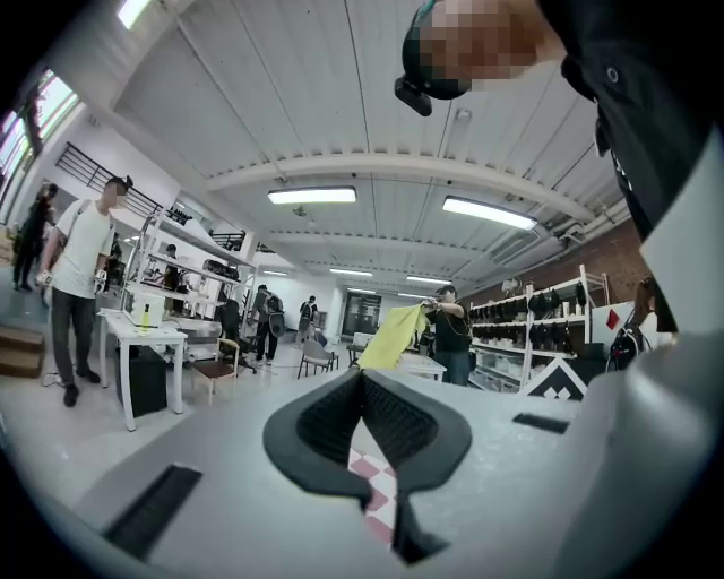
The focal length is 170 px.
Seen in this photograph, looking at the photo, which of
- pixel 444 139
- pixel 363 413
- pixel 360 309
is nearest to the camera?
pixel 363 413

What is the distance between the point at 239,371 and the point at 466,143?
379.4 cm

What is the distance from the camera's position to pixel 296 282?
4.09 meters

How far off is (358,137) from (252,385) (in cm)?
298.3

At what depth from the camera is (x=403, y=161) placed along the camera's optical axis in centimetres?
131.7

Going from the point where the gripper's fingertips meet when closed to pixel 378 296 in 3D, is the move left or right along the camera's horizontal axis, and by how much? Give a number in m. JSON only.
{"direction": "right", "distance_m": 0.362}

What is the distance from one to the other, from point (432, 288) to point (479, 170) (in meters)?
2.97

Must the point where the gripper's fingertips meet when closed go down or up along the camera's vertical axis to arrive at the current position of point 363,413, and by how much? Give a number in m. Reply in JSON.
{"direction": "down", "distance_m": 0.026}

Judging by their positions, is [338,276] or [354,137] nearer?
[354,137]

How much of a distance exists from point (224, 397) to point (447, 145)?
129.08 inches

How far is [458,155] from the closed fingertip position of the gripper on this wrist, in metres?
1.91

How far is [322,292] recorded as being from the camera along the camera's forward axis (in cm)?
402.1

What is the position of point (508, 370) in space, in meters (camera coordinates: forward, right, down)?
(2.228, 2.491, 1.386)

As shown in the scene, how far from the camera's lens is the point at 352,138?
4.039ft

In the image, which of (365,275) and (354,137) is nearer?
(354,137)

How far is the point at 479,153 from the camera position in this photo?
112.5cm

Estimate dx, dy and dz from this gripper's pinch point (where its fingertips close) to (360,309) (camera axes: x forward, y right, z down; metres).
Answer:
(3.860, -0.062, 0.412)

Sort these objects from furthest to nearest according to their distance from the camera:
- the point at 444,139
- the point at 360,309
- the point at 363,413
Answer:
the point at 360,309 > the point at 444,139 > the point at 363,413

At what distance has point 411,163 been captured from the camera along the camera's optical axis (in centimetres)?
130.6

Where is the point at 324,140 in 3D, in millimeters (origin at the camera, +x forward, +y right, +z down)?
(1265, -356, -1381)

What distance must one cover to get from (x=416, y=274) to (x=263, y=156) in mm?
3621

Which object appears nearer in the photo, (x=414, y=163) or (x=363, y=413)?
(x=363, y=413)

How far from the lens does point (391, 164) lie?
132.4cm

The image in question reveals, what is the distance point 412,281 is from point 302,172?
3227mm

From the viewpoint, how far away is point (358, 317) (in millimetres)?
3951

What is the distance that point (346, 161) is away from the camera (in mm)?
1371

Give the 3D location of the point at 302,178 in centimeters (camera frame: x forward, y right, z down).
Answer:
(171.4, -69.5, -129.5)
